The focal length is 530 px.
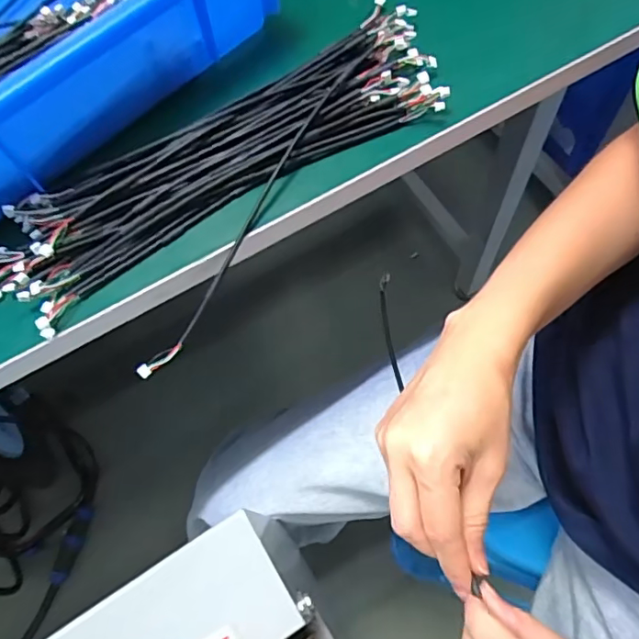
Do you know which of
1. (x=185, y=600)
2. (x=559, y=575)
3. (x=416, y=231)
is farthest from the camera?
(x=416, y=231)

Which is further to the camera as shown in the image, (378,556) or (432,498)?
(378,556)

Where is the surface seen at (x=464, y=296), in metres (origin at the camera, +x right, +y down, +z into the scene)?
(0.301, -0.049, 1.105)

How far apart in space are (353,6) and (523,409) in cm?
34.3

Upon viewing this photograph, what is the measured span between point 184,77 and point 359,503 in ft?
1.271

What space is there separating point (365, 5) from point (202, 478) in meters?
0.455

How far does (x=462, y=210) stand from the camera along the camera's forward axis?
99.2cm

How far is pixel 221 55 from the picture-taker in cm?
36.7

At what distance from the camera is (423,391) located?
276 mm

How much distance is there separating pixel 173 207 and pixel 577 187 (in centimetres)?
25.0

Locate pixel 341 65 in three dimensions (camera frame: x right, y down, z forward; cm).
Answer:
(1.5, -16.9, 35.2)

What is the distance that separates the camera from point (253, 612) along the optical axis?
338mm

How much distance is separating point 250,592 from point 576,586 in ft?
0.949

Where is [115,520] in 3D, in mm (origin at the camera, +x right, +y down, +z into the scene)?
(-393, 386, 1007)

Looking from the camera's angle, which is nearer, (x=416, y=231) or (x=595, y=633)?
(x=595, y=633)

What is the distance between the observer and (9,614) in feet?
3.196

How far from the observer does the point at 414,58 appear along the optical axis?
1.123 feet

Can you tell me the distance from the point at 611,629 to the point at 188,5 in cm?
54.1

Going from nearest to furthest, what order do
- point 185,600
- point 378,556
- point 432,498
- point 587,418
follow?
point 432,498 < point 185,600 < point 587,418 < point 378,556

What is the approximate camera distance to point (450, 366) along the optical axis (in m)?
0.280

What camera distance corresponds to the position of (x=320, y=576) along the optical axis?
917 mm

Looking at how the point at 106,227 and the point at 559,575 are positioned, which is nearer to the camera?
the point at 106,227

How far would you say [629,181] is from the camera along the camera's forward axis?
1.049 feet
